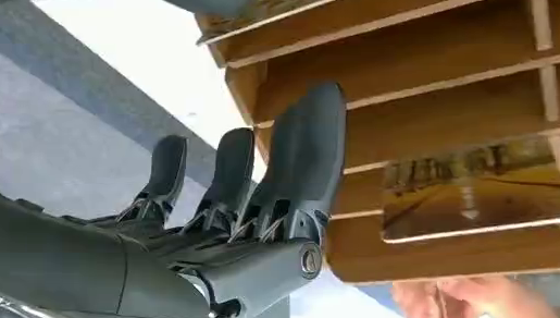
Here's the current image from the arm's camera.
line length the wooden card rack seen at column 497, row 29 to the spot at pixel column 338, row 263 (centimeters): 12.0
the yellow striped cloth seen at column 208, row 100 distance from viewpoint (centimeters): no yellow striped cloth in view
the spot at pixel column 445, row 48 distance to camera (centimeters): 15.9
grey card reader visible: no
